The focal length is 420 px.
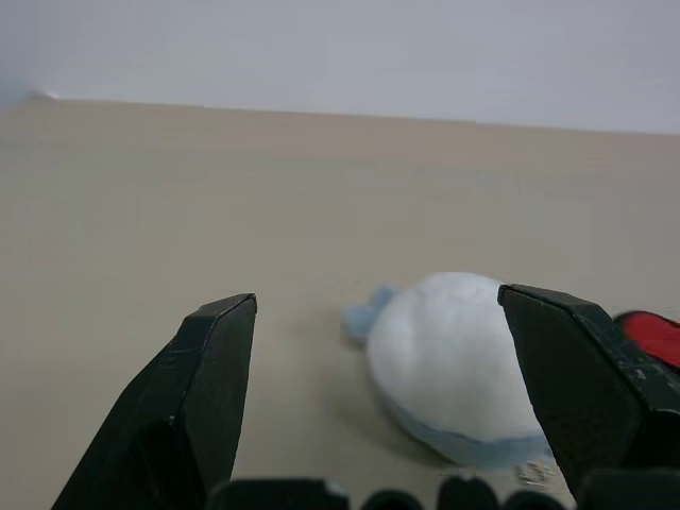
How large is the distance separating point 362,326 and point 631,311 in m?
0.156

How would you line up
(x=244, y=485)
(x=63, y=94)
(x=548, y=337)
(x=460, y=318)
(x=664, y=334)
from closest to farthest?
(x=244, y=485), (x=548, y=337), (x=460, y=318), (x=664, y=334), (x=63, y=94)

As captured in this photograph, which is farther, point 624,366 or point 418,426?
point 418,426

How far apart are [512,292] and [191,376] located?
0.074 m

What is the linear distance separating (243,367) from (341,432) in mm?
88

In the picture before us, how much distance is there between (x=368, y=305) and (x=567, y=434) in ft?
0.512

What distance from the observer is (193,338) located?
72 millimetres

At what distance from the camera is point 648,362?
2.53 inches

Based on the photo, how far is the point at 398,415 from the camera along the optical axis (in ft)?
0.545

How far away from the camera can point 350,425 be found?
16.7cm

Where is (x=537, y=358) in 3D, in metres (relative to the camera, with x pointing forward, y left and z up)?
(0.086, -0.041, -0.020)

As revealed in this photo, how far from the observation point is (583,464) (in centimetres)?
7.0

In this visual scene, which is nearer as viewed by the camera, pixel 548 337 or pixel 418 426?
pixel 548 337

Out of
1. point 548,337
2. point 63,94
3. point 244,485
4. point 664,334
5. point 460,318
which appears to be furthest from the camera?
point 63,94

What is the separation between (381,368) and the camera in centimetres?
16.4

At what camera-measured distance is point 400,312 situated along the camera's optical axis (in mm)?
169

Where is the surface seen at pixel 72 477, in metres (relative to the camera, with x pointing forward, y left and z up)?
(0.055, 0.035, -0.029)

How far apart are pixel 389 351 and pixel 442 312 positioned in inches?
1.01

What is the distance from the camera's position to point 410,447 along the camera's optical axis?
16.2 centimetres

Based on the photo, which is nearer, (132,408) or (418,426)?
(132,408)

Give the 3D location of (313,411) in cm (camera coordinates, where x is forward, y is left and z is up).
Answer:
(16.9, 1.0, -6.1)

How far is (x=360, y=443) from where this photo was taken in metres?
0.162
